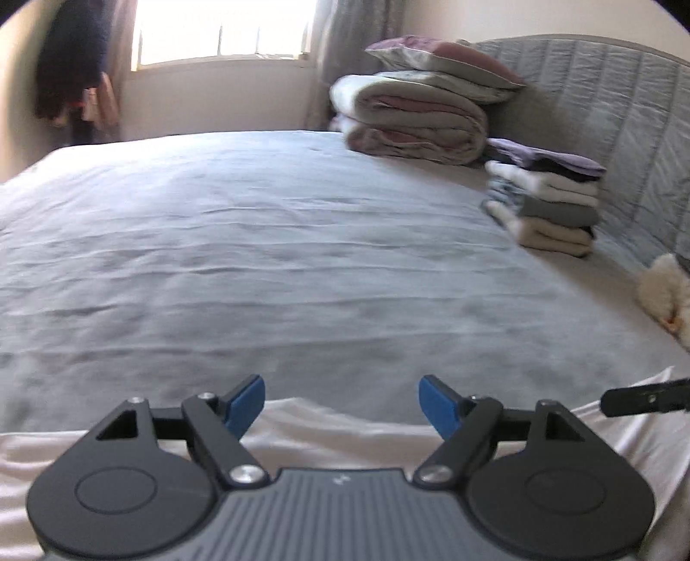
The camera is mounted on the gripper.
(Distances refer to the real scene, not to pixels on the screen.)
Prompt: Say how far the spot at (x=579, y=329) is from the spot at (x=395, y=285).
Response: ~9.1 inches

Prompt: 6.4 inches: is the spot at (x=395, y=285) farther than that from the camera?
Response: yes

Prompt: Tell me which of the spot at (x=289, y=512) and the spot at (x=230, y=341) is more distant from the lens.
Response: Farther: the spot at (x=230, y=341)

Prompt: Would you say the spot at (x=579, y=329) or the spot at (x=547, y=143) is farther from the camera?
Response: The spot at (x=547, y=143) is the farther one.

Prompt: The spot at (x=612, y=368) is how far from the camera?
Response: Roughly 9.8 inches from the viewpoint.

